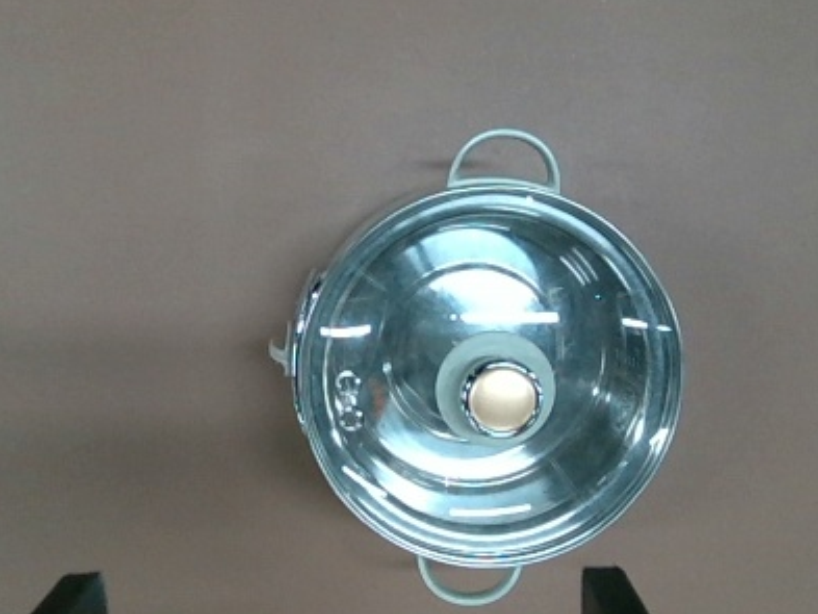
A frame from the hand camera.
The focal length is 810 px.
Is the steel pot at (479, 359) inside 10 centimetres of the manipulator's finger tips?
nope

